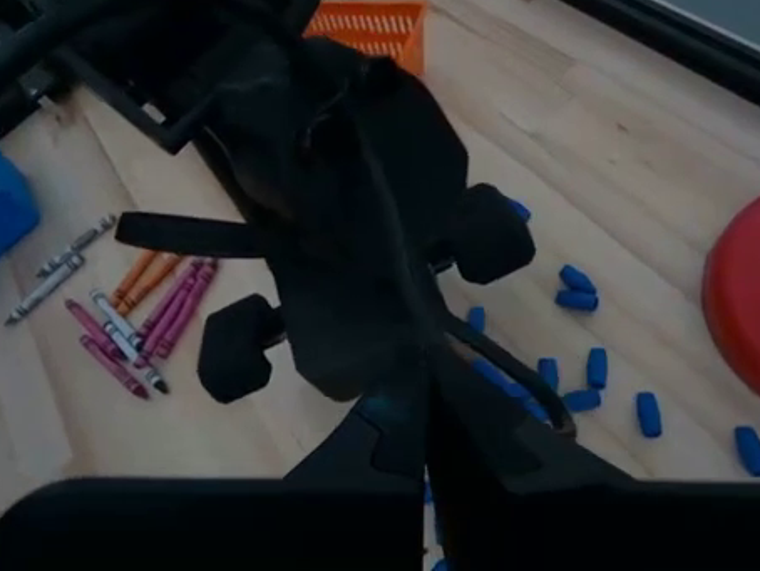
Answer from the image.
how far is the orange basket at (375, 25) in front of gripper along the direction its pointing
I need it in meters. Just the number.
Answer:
0.391
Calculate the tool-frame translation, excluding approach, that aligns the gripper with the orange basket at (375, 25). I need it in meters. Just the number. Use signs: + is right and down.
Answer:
-0.005, -0.088
